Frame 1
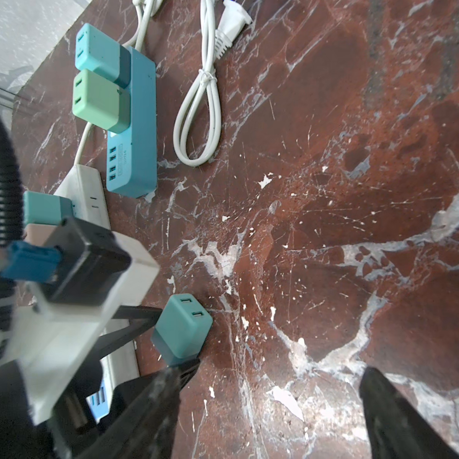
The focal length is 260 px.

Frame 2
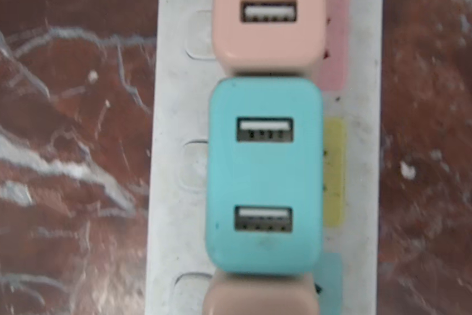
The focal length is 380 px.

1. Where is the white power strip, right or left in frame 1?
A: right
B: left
B
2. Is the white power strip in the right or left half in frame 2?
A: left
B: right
B
